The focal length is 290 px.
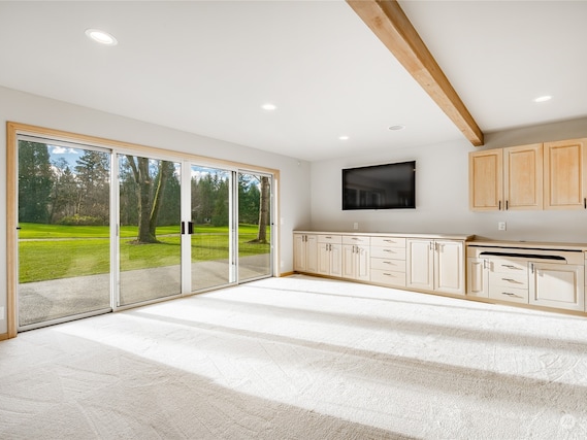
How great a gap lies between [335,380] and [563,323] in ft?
9.58

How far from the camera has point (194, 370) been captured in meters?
2.33

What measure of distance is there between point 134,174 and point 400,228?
4.44 meters

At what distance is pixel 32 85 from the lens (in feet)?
9.68

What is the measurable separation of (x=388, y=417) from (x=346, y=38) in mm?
2518

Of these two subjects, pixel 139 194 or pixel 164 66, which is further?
pixel 139 194

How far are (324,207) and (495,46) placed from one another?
178 inches

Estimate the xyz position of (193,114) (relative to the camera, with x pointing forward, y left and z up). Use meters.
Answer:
(3.73, 1.24, 1.31)

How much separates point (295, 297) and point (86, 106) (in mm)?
3594

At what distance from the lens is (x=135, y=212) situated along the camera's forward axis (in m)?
4.07

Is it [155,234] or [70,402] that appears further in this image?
[155,234]

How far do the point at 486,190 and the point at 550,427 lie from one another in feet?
11.0

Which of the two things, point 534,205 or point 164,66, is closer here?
point 164,66

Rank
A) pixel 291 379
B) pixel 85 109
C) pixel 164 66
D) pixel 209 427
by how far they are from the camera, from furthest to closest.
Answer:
pixel 85 109 → pixel 164 66 → pixel 291 379 → pixel 209 427

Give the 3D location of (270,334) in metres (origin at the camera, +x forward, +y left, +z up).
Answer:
(3.00, 0.23, -1.17)

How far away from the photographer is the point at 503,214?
430 centimetres

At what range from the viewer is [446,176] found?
192 inches

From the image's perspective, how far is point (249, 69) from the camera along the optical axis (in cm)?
256

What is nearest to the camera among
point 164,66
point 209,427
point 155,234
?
point 209,427

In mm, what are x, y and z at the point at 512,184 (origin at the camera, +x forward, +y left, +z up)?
(3959, -3052, 488)

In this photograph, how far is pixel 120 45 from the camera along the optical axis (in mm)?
2259

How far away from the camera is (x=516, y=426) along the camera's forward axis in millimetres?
1604

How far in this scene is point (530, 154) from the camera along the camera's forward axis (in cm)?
381
